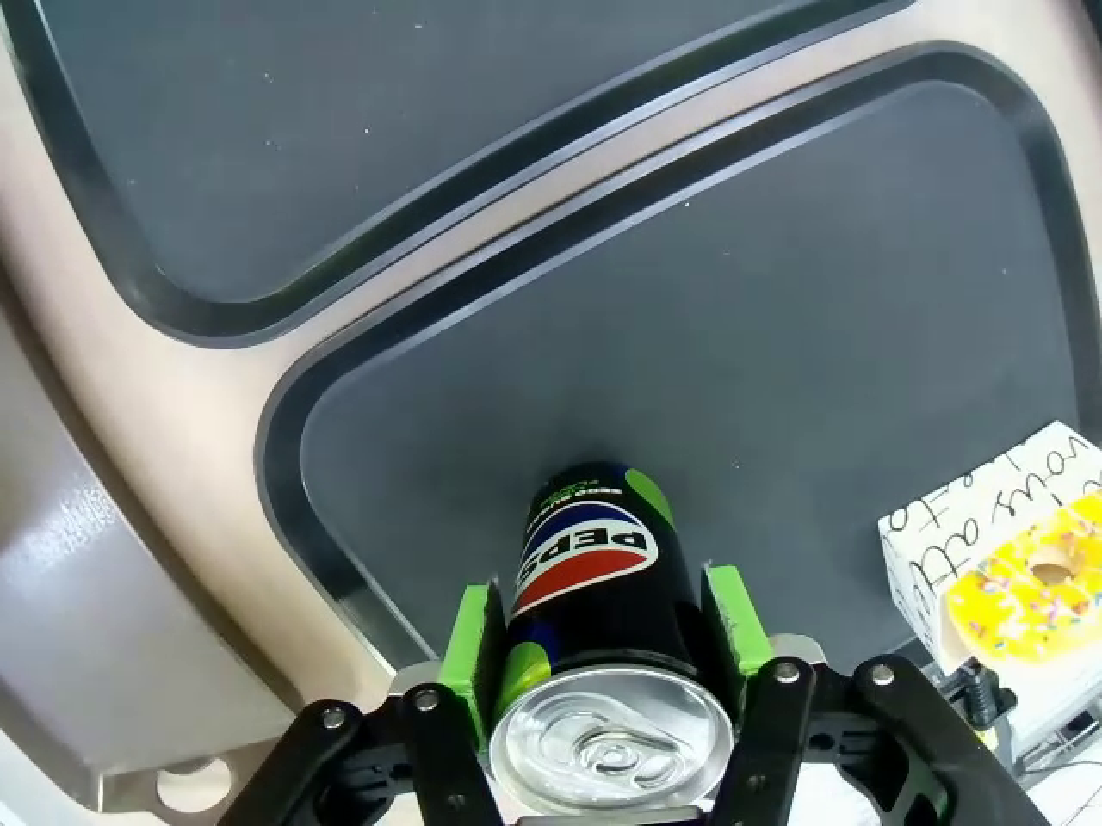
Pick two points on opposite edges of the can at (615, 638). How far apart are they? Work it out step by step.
True size ~ 4.3 cm
Endpoints: (507, 638), (708, 638)
Size in pixels = 708 - 507 = 201 px
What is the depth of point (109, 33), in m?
0.158
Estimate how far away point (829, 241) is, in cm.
19.2
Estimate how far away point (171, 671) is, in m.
0.262
